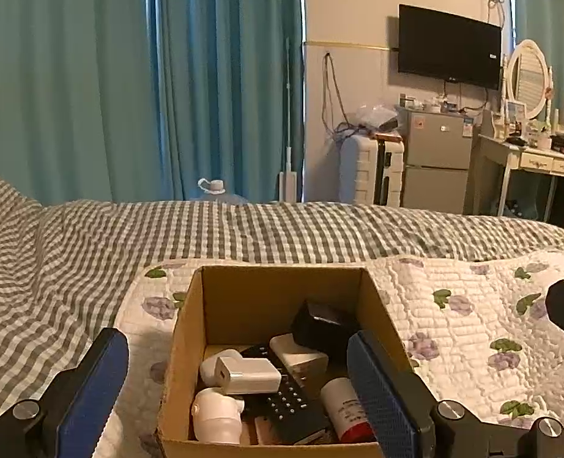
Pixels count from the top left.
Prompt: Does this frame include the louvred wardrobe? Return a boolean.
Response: false

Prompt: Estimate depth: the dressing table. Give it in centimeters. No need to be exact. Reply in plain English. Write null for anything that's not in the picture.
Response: 179cm or so.

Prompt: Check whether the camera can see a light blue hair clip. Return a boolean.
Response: false

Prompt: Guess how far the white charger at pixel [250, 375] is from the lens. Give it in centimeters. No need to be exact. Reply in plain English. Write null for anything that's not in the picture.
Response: Depth: 31cm.

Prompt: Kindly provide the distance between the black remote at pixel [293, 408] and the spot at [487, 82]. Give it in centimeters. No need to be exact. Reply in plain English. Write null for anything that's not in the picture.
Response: Around 242cm.

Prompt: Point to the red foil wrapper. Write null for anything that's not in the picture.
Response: null

